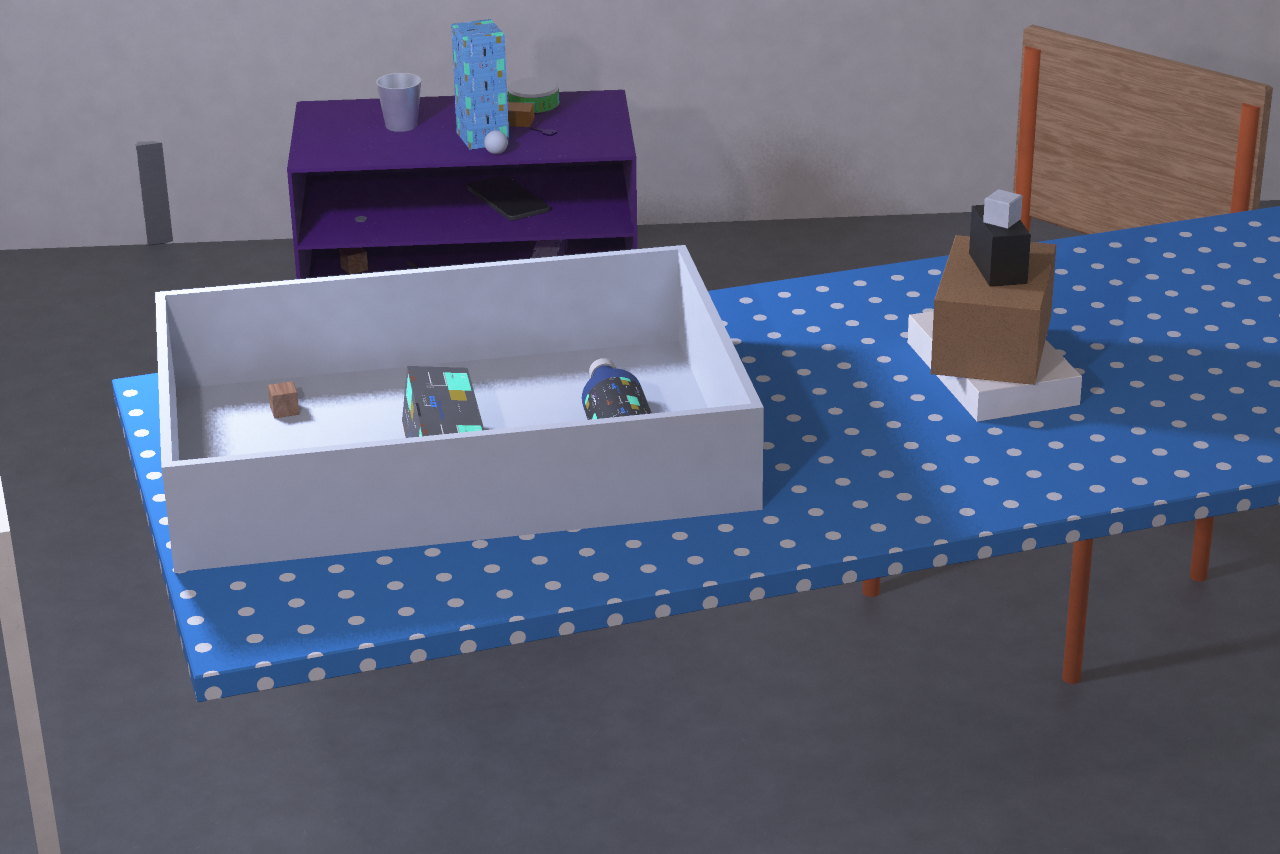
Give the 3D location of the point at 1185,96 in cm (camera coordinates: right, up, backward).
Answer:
(81.8, 49.5, -373.9)

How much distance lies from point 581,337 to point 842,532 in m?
0.491

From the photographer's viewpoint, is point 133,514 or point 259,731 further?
point 133,514

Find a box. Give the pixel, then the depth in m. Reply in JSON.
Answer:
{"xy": [999, 250], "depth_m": 2.713}

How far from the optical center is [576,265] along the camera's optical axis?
283.7cm

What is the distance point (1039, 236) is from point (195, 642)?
3.186 metres

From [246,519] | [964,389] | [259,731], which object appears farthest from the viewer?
[259,731]

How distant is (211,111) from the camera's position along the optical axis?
512.4cm

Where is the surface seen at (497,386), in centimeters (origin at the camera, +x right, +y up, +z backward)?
(-16.1, 4.6, -281.4)

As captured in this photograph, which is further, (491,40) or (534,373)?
(491,40)

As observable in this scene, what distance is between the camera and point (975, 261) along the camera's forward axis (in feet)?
9.129

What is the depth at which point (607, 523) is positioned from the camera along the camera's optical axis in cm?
254.9

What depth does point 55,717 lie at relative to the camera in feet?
12.337

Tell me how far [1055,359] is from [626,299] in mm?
492

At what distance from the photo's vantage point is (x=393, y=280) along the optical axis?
2805mm

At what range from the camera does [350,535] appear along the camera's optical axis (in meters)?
2.500

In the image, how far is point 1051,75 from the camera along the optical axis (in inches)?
153.02

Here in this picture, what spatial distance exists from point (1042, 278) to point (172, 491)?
0.980 m
